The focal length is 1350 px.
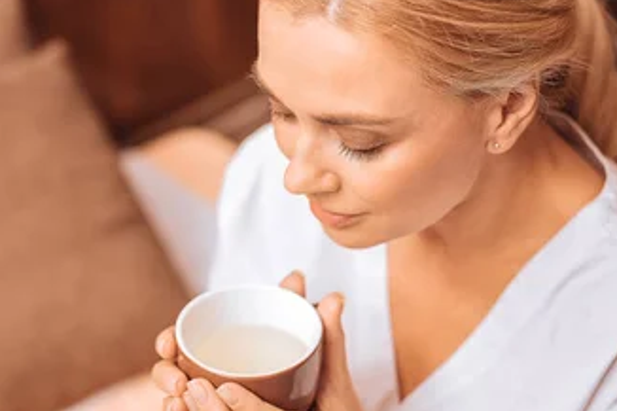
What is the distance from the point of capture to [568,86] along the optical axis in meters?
1.07

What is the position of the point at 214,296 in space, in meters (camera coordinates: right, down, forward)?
(-0.06, 0.06, 0.91)

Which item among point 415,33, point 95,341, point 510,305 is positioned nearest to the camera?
point 415,33

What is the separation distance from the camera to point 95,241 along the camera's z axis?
1.63 m

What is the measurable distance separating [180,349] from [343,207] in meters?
0.17

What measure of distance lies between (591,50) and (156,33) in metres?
1.17

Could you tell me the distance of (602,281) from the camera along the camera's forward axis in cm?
104

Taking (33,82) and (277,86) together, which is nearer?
(277,86)

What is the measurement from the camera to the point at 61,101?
1694mm

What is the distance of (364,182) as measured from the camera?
0.95 meters

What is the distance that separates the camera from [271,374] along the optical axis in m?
0.85

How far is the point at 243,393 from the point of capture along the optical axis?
850mm

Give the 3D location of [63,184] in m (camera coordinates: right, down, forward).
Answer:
(-0.30, -0.03, 1.64)

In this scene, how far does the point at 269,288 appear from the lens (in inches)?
36.4

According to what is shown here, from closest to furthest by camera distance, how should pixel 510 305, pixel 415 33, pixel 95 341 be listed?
pixel 415 33, pixel 510 305, pixel 95 341

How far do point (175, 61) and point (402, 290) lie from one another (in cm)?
110

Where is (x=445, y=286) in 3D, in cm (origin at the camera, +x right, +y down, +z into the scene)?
(11, 7, 113)

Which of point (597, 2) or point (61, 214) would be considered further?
point (61, 214)

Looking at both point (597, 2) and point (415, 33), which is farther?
point (597, 2)

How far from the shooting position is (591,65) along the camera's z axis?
108cm

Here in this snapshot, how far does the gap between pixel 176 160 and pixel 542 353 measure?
1.02 m

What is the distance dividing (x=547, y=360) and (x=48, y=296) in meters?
0.72

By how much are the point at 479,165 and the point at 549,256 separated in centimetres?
11
